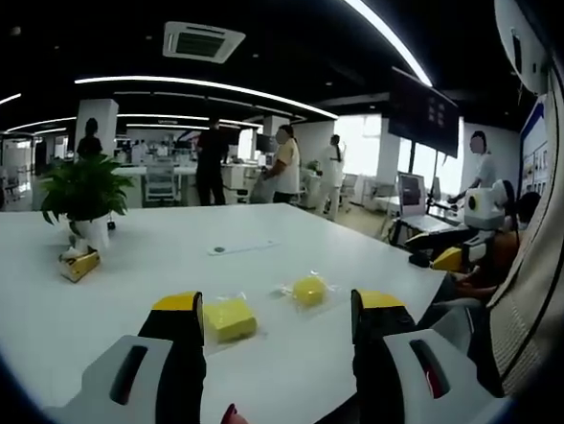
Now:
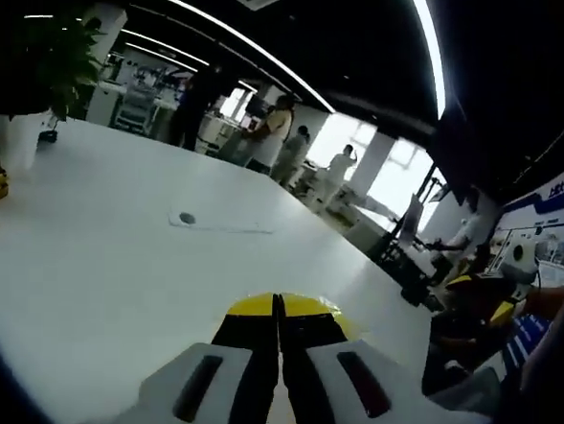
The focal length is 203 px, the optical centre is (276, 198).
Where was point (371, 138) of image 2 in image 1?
[379, 127]
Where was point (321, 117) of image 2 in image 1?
[328, 127]
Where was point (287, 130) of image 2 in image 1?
[298, 156]
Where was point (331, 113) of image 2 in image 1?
[336, 119]
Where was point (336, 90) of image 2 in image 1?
[329, 98]
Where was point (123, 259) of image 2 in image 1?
[183, 275]
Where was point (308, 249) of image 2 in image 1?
[312, 247]
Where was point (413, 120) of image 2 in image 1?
hidden
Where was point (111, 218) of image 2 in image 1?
[172, 259]
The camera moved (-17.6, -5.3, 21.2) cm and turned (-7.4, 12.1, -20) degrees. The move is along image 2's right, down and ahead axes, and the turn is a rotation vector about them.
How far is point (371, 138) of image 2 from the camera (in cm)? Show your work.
Same point in image 1: (379, 127)
Lens distortion: too large to triangulate
Estimated depth ≈ 476.2 cm
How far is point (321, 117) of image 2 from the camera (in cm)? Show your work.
Same point in image 1: (328, 127)
Lens distortion: too large to triangulate
Estimated depth ≈ 571.7 cm
